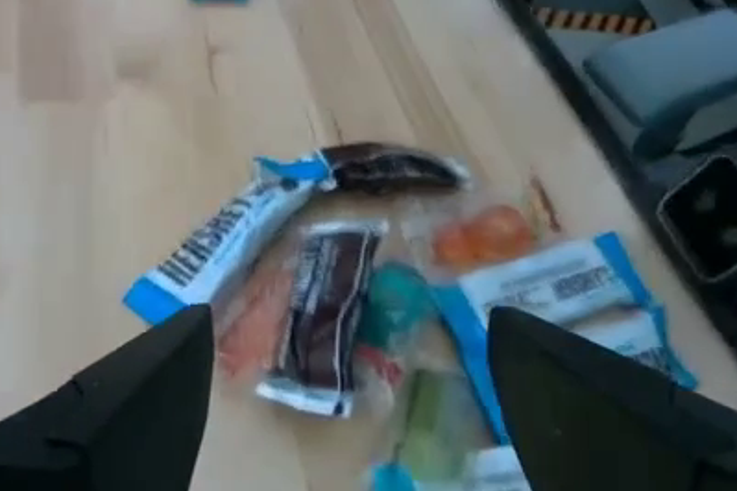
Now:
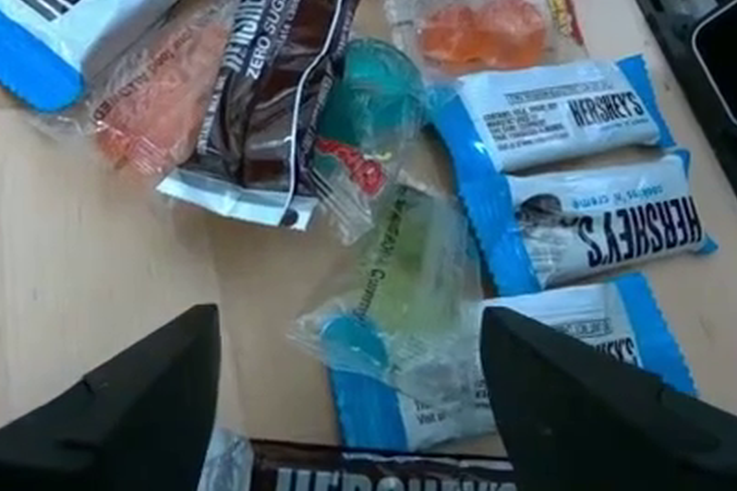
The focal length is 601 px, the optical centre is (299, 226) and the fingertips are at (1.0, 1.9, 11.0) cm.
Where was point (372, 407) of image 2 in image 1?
out of view
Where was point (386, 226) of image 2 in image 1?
[407, 404]
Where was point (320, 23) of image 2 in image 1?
[351, 269]
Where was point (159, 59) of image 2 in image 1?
[252, 301]
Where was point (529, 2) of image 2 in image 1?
[513, 208]
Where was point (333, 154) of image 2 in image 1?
[366, 357]
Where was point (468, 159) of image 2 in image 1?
[471, 340]
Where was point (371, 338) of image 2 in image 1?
[403, 488]
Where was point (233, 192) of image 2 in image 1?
[303, 393]
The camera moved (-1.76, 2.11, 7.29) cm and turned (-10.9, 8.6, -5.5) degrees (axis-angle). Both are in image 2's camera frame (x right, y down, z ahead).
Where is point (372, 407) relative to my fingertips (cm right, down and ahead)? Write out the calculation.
Match in image 1: out of view, so can't triangulate
Depth by eye ≈ 12.2 cm
Right of the camera = (x - centre x) × depth / focal length = (372 - 299) × 12.2 / 601 = 1.5 cm
Down from the camera = (y - centre y) × depth / focal length = (407 - 226) × 12.2 / 601 = 3.7 cm
Offset = (right, down, depth) - fingertips = (1.5, 3.7, 12.2) - (1.0, 1.9, 11.0) = (0.5, 1.8, 1.2) cm
If I closed now, would that point be between the fingertips? no
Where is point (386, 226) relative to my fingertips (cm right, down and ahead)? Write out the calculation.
Match in image 1: (407, 404)
Lens distortion: small
Without the rotation = (407, 404) rotated by (10.9, -8.6, 5.5) degrees = (302, 288)
Disparity in x = 302 - 386 = -84 px
Pixels from centre = 302 - 299 = 3 px
Depth = (focal length × move right - pixels from centre × move ahead) / disparity = (601 × (-1.76) - 3 × 7.29) / (-84) = (-1057.76 - 21.87) / (-84) = -1079.63 / (-84) = 12.9 cm
Right of the camera = (x - centre x) × depth / focal length = (386 - 299) × 12.9 / 601 = 1.9 cm
Down from the camera = (y - centre y) × depth / focal length = (226 - 226) × 12.9 / 601 = 0.0 cm
Offset = (right, down, depth) - fingertips = (1.9, 0.0, 12.9) - (1.0, 1.9, 11.0) = (0.9, -1.9, 1.9) cm
If I closed now, would that point be between the fingertips? no
